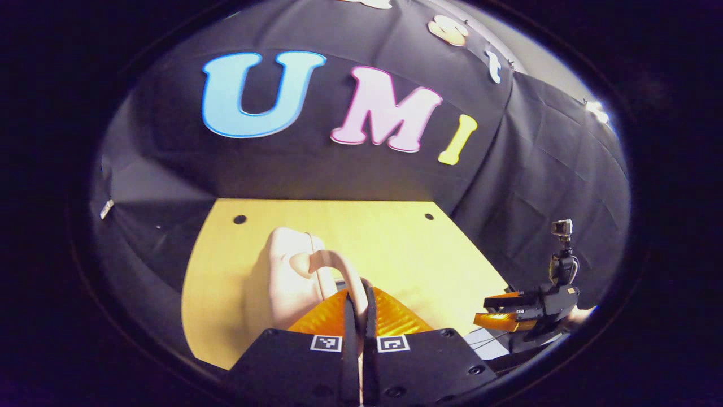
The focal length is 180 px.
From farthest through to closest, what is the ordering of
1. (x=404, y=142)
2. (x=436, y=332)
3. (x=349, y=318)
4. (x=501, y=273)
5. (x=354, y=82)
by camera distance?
(x=501, y=273) → (x=404, y=142) → (x=354, y=82) → (x=349, y=318) → (x=436, y=332)

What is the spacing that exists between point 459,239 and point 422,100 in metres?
0.64

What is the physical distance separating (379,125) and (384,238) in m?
0.42

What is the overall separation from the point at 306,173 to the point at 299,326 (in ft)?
1.81

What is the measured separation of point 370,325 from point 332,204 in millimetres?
629

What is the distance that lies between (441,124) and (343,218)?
0.52 meters

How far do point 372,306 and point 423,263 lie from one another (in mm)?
523

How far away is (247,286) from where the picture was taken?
1.201ft

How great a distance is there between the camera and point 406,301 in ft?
1.43

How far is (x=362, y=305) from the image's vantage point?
111 millimetres

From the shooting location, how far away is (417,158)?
604 mm

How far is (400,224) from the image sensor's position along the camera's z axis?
2.288ft

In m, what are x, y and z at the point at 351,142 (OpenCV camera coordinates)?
(-0.030, -0.221, 0.515)

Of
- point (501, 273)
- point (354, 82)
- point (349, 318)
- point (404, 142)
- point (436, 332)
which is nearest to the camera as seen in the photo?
point (436, 332)

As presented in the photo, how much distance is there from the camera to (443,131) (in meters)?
0.53

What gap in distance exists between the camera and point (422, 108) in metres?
0.46

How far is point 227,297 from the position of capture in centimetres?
31.7

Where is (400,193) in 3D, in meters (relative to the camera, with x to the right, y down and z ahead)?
(0.161, -0.063, 0.726)

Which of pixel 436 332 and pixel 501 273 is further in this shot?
pixel 501 273

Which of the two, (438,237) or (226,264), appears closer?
(226,264)

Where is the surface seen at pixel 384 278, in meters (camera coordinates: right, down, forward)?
(0.070, 0.240, 0.491)

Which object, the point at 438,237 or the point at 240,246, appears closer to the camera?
the point at 240,246

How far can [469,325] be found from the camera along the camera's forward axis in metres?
0.37
